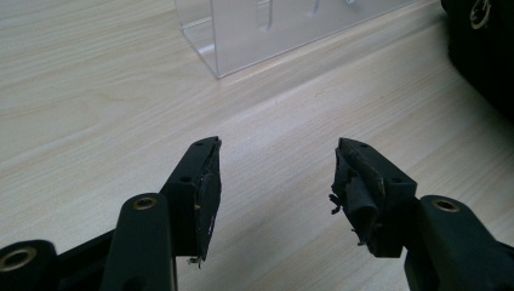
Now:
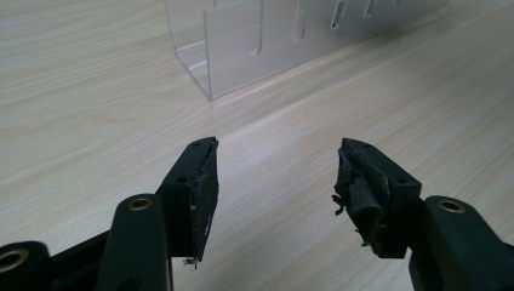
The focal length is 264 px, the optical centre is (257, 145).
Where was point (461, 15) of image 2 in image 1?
out of view
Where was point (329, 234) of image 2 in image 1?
[340, 219]
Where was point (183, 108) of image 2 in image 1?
[190, 87]
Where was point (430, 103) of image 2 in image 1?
[453, 83]
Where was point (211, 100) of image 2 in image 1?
[219, 78]
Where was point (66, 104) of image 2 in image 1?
[71, 84]
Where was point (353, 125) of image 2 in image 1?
[368, 106]
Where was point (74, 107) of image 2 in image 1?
[79, 86]
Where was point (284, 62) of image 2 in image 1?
[295, 39]
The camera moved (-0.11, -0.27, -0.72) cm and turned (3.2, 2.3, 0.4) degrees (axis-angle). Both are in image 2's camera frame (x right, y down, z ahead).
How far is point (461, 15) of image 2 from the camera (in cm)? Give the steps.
Same point in image 1: out of view, so can't triangulate
Estimated depth ≈ 30.8 cm
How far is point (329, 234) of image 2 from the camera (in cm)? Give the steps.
Same point in image 1: (340, 219)
Lens distortion: small
Without the rotation = (340, 219) rotated by (-3.2, -2.3, -0.4) degrees = (330, 234)
Parallax in x = 330 − 329 = 1 px, too small to triangulate
Estimated depth ≈ 14.9 cm
